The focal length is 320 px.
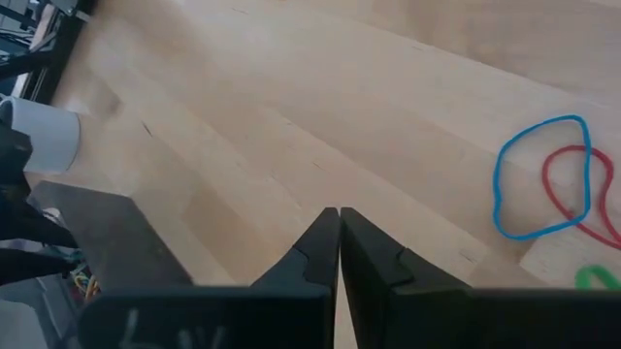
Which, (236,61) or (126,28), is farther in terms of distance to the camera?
(126,28)

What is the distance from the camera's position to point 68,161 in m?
0.449

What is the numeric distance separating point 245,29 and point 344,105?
0.144 m

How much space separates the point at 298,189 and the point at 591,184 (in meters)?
0.175

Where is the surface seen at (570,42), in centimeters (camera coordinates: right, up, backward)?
(14.1, 7.2, -16.9)

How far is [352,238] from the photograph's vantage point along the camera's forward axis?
90 millimetres

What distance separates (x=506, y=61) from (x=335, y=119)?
114mm

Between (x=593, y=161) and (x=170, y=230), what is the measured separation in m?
0.335

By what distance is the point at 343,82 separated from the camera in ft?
0.788

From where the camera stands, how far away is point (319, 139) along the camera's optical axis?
9.58 inches

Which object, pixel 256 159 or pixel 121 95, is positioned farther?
pixel 121 95

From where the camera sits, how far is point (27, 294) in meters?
0.344

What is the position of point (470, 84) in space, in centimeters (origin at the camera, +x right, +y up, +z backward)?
(9.9, 5.5, -19.3)

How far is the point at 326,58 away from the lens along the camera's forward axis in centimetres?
25.1

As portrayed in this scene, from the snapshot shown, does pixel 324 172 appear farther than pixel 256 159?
No

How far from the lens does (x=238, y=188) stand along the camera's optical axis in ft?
0.920

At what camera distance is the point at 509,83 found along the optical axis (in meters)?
0.181
